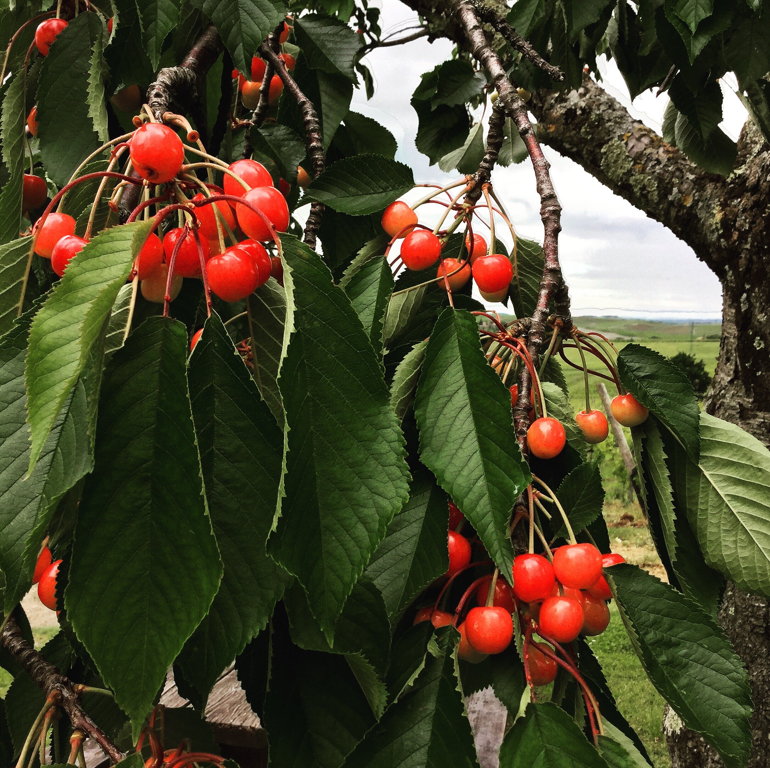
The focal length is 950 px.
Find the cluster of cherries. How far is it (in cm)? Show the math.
Location: (532, 597)
Edge pixels: (418, 611), (610, 597)
Size in pixels = √((610 - 418)² + (611 - 597)²) = 193 px
Real size ≈ 7.3 cm
Distance = focal length × real size / size in pixels = 950 × 7.3 / 193 = 35.9 cm
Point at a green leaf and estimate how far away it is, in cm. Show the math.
Location: (142, 522)
Edge pixels: (111, 230), (134, 734)
Size in pixels = √((134 - 111)² + (734 - 230)²) = 505 px
Real size ≈ 15.4 cm
Distance = focal length × real size / size in pixels = 950 × 15.4 / 505 = 29.0 cm
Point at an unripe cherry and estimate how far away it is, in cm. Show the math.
Location: (156, 152)
Edge pixels: (147, 122), (165, 182)
Size in pixels = √((165 - 147)² + (182 - 122)²) = 63 px
Real size ≈ 2.1 cm
Distance = focal length × real size / size in pixels = 950 × 2.1 / 63 = 31.7 cm
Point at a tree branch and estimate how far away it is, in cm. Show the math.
Location: (309, 136)
Edge pixels: (266, 42), (315, 249)
Size in pixels = √((315 - 266)² + (249 - 42)²) = 213 px
Real size ≈ 11.3 cm
Distance = focal length × real size / size in pixels = 950 × 11.3 / 213 = 50.4 cm
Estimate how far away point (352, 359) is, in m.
0.319
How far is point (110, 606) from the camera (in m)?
0.288
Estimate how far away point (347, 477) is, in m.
0.312
